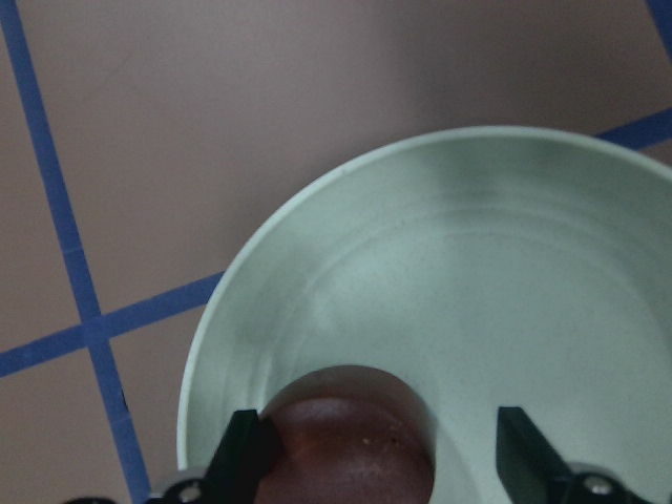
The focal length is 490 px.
Now find how far pixel column 353, row 201 is from pixel column 295, row 465. Report lengths in cm. Format: JSON
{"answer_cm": 8.5}
What's the z-distance of pixel column 487, row 113 from the camera? Report lengths in cm. Format: JSON
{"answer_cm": 17.4}
For the log: distance between pixel column 102, row 291 and pixel column 308, row 133? Report lengths in cm. Format: JSON
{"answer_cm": 10.5}
Tell me the distance between the camera and pixel column 295, row 465. Report lengths in cm. Format: JSON
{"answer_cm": 14.1}
How far is pixel column 353, row 201 from where the picture was taken? Report lengths in cm. Format: JSON
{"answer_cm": 16.7}
Checking: how far is pixel column 36, row 359 from my camera right now? Report lengths in cm. Format: JSON
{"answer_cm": 20.2}
